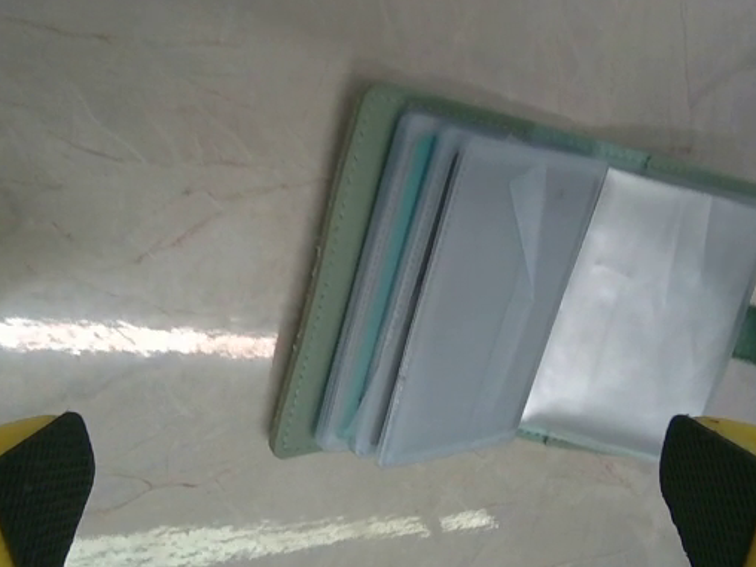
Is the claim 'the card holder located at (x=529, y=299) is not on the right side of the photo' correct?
no
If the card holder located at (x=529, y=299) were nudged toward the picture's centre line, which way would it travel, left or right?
left
